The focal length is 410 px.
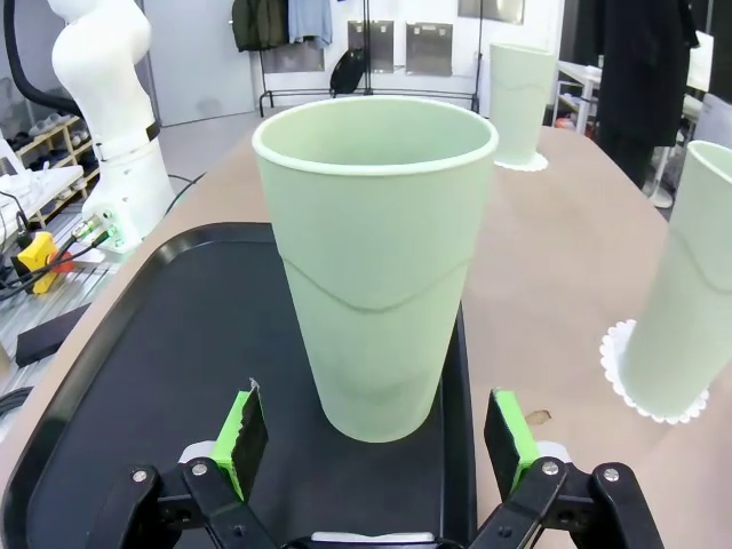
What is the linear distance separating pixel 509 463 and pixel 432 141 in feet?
0.422

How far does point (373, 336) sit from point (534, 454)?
0.074 m

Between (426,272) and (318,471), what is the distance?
0.421 ft

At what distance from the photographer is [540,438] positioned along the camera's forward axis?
213 millimetres

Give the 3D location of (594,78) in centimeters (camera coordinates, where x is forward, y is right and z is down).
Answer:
(223.9, 151.0, -139.8)

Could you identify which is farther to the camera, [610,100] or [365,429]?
[610,100]

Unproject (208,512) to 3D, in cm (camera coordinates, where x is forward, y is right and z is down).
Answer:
(7.7, -3.5, 4.9)

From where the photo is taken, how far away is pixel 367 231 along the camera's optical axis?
0.118 meters

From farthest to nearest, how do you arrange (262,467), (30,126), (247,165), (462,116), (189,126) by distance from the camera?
(189,126) → (30,126) → (247,165) → (262,467) → (462,116)

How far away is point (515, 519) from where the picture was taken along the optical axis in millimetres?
74

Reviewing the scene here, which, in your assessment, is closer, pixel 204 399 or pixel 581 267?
pixel 204 399

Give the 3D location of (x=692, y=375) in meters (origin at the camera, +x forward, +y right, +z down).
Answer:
(0.186, 0.189, 0.051)

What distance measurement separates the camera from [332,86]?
11.598 ft

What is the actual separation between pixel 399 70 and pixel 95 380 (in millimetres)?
3936

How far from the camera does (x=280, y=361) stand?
26.0 centimetres

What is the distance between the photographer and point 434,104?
0.162 meters

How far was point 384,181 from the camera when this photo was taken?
4.22 inches

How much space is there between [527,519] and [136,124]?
0.663m

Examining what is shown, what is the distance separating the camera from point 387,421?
200mm

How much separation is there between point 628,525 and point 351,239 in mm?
104

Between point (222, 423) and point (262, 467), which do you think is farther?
point (222, 423)

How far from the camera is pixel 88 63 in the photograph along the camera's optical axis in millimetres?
397

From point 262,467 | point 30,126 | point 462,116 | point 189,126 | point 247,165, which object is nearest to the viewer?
point 462,116
